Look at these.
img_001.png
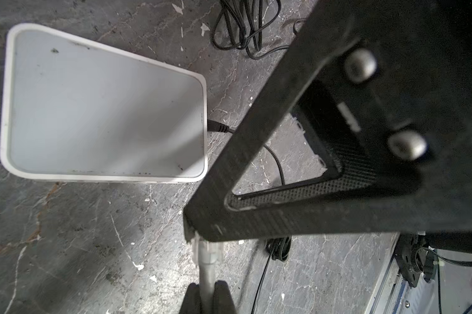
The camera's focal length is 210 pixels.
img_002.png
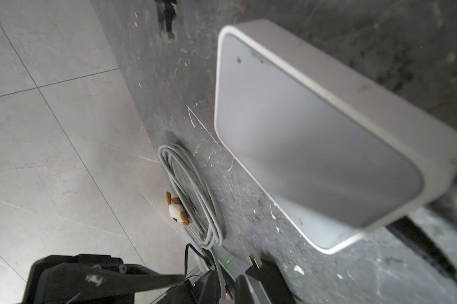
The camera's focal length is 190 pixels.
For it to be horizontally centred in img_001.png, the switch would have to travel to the right.
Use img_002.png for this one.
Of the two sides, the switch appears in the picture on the right.
